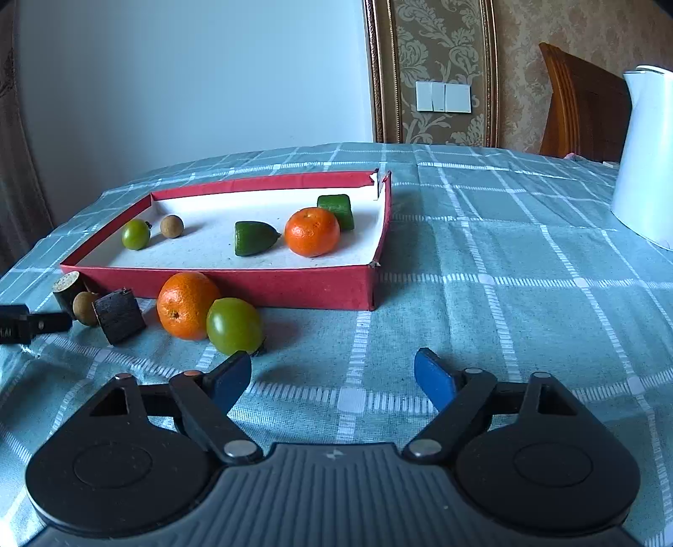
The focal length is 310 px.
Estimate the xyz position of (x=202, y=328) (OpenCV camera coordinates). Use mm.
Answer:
(-78, 29, 174)

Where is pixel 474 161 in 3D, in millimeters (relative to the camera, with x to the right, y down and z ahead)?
(242, -205, 476)

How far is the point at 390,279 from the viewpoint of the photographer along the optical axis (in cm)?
22.5

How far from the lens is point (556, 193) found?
0.36 meters

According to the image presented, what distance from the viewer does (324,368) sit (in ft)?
0.54

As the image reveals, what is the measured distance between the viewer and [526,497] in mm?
37

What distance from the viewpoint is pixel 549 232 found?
10.46 inches

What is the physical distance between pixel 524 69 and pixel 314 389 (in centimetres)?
115.3

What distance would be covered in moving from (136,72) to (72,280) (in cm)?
85.8

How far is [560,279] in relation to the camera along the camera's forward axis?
20.4 centimetres

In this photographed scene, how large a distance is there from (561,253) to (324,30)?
84.0 cm

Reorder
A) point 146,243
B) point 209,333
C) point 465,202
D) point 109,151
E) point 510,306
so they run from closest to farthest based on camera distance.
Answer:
point 209,333, point 510,306, point 146,243, point 465,202, point 109,151

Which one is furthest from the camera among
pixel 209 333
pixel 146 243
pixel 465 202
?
pixel 465 202

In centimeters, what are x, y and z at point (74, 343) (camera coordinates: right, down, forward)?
(-21.3, 5.2, 18.9)

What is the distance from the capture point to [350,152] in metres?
0.56

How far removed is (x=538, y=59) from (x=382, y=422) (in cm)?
120.9

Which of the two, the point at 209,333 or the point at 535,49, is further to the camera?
the point at 535,49

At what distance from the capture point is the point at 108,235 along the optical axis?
0.30 metres

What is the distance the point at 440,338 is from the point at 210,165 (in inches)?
24.24

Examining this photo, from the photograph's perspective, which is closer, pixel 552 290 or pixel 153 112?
pixel 552 290

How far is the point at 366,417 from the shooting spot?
0.14 m

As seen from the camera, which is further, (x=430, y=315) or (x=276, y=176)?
(x=276, y=176)

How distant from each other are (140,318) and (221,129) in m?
0.80
